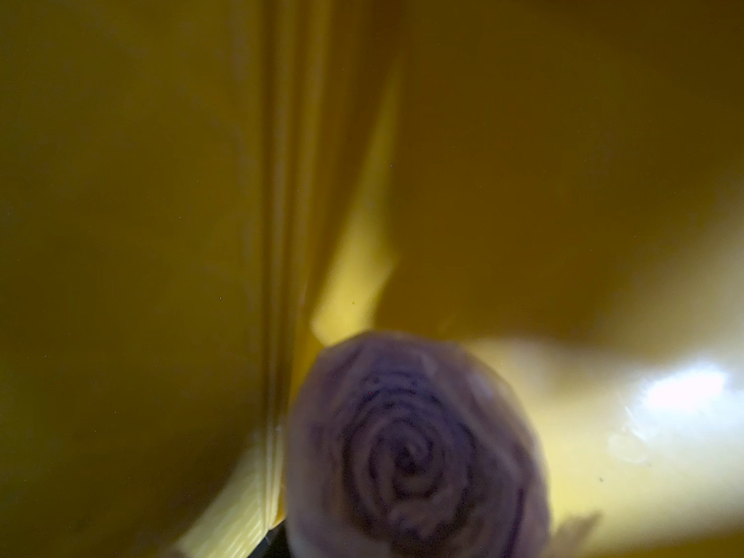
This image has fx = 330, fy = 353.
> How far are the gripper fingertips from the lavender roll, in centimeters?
Roughly 1.2 cm.
